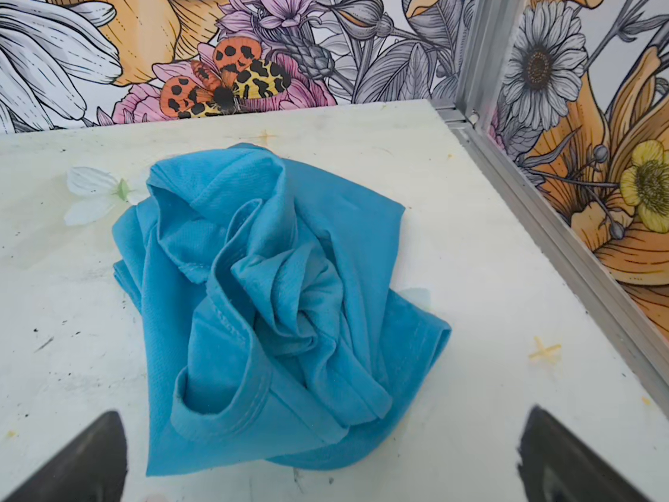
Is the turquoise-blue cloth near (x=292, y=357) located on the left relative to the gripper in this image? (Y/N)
Y

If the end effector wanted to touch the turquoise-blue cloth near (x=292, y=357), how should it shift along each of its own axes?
left 13 mm / down 62 mm / forward 80 mm

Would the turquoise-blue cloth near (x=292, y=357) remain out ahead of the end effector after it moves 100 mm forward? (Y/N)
N

